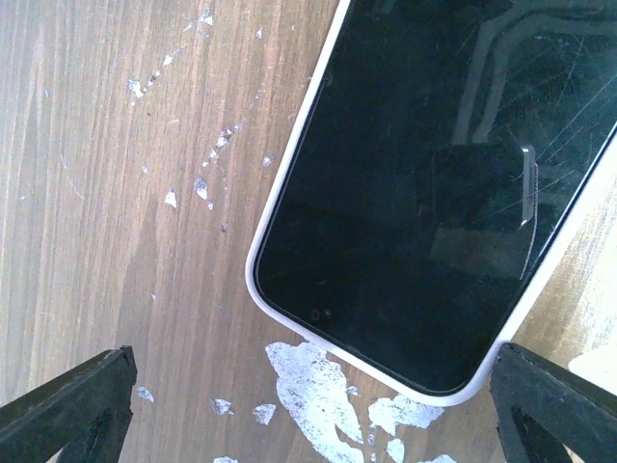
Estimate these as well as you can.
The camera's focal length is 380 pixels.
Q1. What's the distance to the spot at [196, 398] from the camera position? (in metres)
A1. 0.15 m

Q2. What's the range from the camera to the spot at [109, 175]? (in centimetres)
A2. 16 cm

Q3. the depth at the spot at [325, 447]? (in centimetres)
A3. 13 cm

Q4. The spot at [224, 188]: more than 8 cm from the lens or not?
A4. yes

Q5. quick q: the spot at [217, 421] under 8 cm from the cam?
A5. no

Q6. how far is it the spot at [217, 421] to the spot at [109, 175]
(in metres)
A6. 0.11 m

